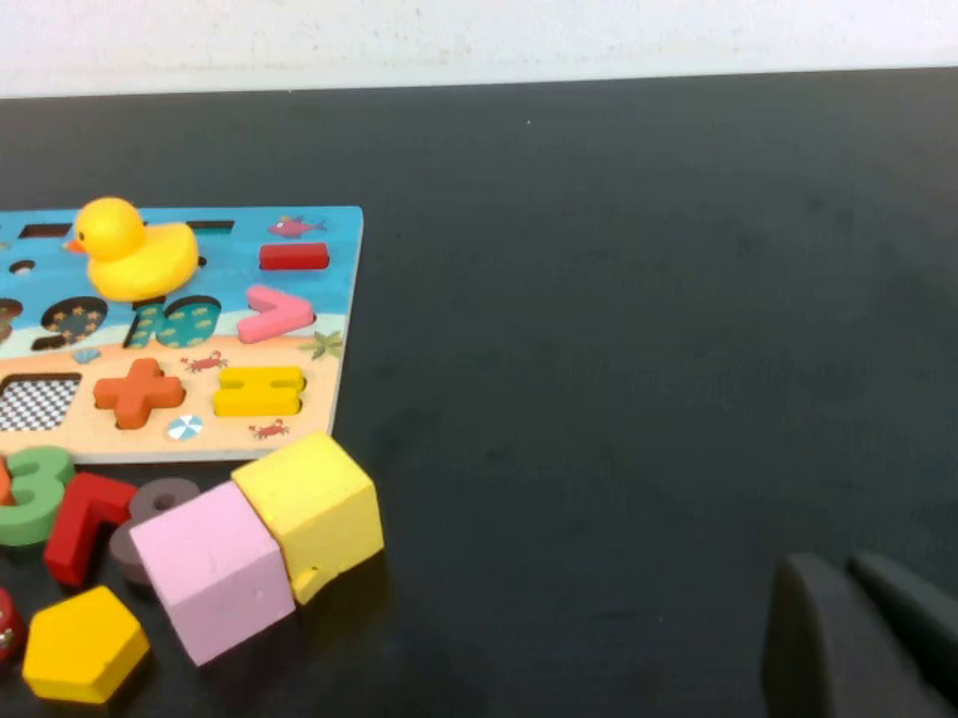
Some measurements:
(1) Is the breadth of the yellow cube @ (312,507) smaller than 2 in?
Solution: Yes.
